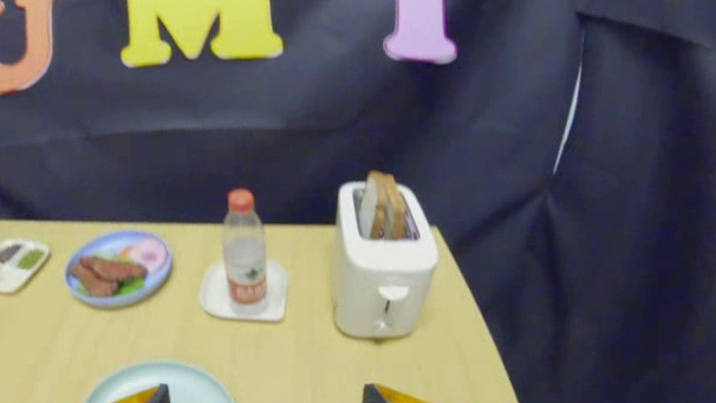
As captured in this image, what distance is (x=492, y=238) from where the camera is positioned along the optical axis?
39.59 inches

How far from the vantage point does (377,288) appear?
1.544 feet

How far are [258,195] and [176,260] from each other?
0.276 metres

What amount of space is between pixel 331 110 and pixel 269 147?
0.529 feet

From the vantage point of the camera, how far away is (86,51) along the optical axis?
0.611m

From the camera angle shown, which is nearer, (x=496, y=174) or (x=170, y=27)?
(x=170, y=27)

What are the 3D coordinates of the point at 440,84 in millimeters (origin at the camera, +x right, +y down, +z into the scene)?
(194, -297, 804)

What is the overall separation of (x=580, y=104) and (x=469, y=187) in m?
0.391

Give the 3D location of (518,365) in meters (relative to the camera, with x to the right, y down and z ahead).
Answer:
(0.507, 0.529, 0.958)

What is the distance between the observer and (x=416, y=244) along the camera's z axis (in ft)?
1.589

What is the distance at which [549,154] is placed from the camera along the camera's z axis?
90.0 cm

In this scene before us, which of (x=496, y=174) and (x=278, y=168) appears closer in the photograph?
(x=278, y=168)

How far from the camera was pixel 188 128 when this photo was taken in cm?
74.7

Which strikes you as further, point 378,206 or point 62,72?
point 62,72

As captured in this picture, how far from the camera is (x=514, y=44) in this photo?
77.2cm

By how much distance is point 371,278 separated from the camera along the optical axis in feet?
1.521

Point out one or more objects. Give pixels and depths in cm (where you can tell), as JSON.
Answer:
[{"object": "white square coaster", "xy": [216, 299], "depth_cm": 56.0}, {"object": "small white tray", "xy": [13, 265], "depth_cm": 50.3}, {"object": "clear plastic bottle", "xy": [247, 255]}, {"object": "counter", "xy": [1, 364], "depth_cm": 32.6}, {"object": "white boxy toaster", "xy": [382, 275], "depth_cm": 46.1}]

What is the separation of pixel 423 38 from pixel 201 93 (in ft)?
1.619
